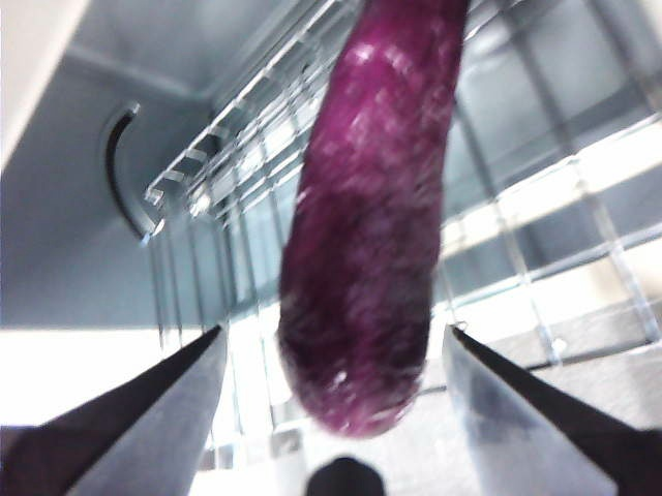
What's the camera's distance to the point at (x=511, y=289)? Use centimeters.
20.3 centimeters

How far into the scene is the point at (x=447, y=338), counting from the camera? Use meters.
0.123 meters

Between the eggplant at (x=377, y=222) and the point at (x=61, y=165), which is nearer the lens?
the eggplant at (x=377, y=222)

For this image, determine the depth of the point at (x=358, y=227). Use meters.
0.110 meters

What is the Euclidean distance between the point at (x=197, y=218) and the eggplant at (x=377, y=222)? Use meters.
0.231 meters

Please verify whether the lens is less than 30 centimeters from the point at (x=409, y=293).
yes

